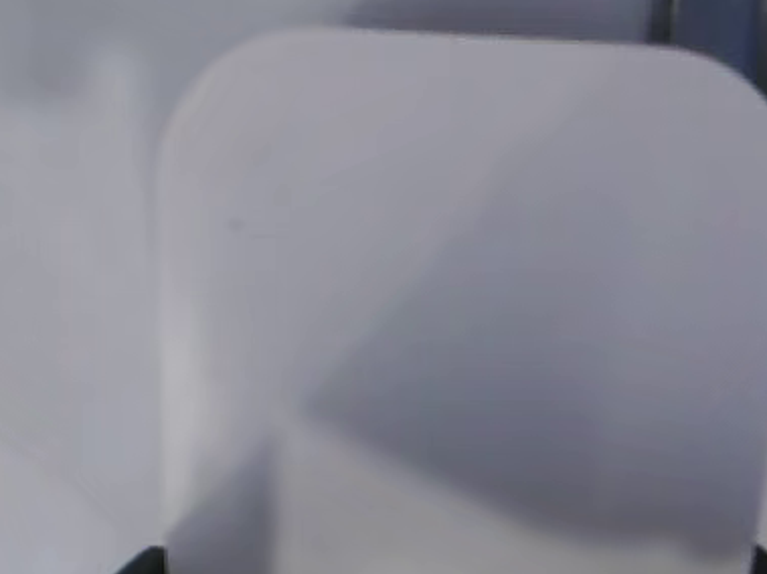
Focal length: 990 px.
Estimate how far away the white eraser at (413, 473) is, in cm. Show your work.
Real size ≈ 6.1 cm
Opposite edges: (168, 473), (763, 473)
Size in the image = 763 - 168 = 595 px
Depth = focal length × real size / size in the image = 990 × 6.1 / 595 = 10.1 cm
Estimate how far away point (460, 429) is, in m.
0.100
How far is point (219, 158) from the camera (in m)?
0.095
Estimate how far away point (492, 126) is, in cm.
9.4
